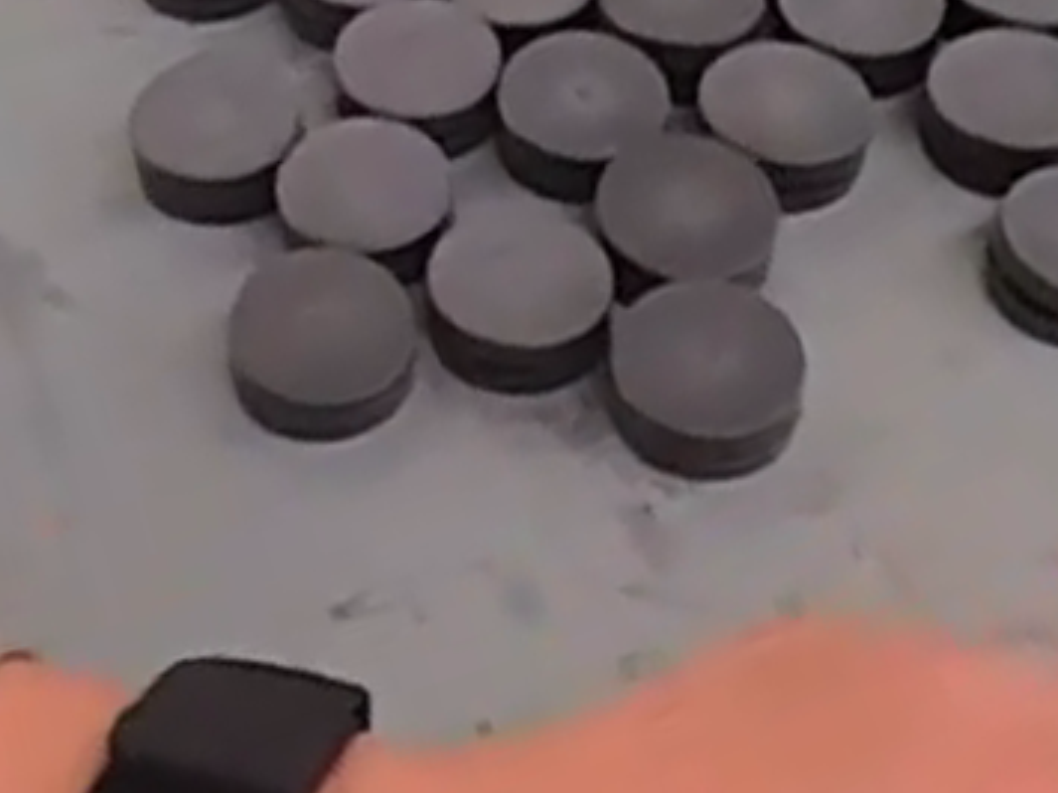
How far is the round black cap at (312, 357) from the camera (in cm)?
37.6
